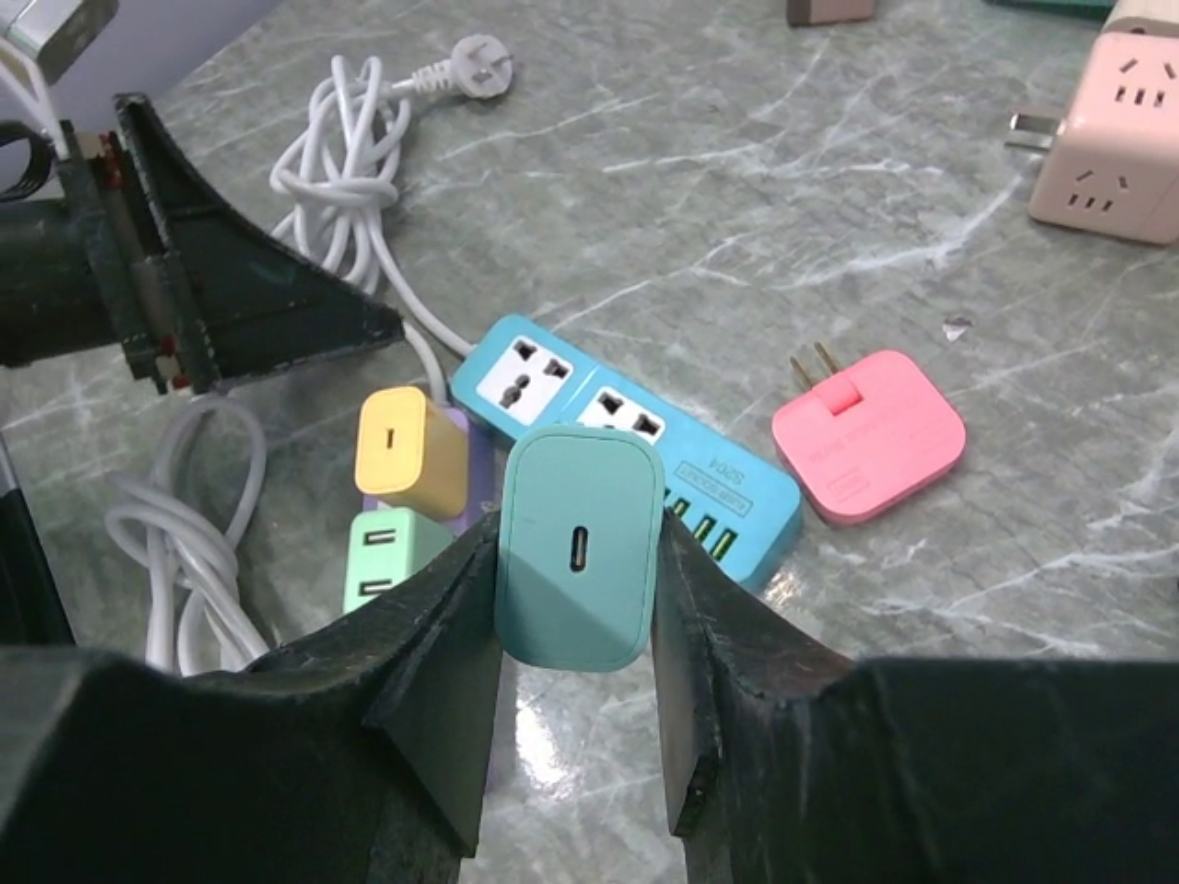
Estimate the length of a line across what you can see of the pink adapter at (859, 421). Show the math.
True span ≈ 6.6 cm
Edges: (789, 468), (926, 378)
Span in pixels = √((926 - 789)² + (468 - 378)²) = 164 px
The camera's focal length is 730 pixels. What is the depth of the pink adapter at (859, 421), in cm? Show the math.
Depth = focal length × true span / span in pixels = 730 × 6.6 / 164 = 29.4 cm
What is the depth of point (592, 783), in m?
0.280
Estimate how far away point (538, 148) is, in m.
0.409
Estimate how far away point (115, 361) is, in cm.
42.7
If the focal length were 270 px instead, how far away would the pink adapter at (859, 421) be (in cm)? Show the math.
Depth = focal length × true span / span in pixels = 270 × 6.6 / 164 = 10.9 cm
